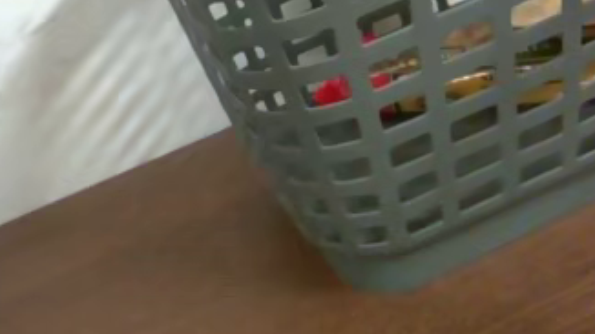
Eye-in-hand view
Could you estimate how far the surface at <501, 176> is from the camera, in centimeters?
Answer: 32.1 centimeters from the camera.
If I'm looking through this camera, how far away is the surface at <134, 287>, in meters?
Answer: It's 0.431 meters away.
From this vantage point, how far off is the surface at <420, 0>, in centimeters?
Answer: Looks like 25.2 centimeters.
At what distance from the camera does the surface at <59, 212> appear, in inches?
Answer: Roughly 22.6 inches.
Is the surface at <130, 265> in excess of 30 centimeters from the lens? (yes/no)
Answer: yes
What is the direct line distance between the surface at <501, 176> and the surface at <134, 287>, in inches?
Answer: I get 10.5 inches.
